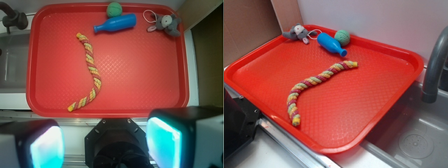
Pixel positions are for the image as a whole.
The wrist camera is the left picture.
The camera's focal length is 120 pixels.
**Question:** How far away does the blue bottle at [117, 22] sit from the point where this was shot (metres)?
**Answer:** 0.282 meters, roughly.

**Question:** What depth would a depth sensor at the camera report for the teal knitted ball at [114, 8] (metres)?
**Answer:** 0.279 meters, roughly.

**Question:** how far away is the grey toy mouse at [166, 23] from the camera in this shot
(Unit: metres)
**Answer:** It's roughly 0.277 meters from the lens.

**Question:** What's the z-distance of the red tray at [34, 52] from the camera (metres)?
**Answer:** Close to 0.290 meters.

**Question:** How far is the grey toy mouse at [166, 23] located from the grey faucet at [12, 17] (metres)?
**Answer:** About 0.394 meters, straight-line.

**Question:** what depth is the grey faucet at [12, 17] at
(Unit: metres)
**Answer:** The camera is 0.267 meters from the grey faucet at [12, 17].

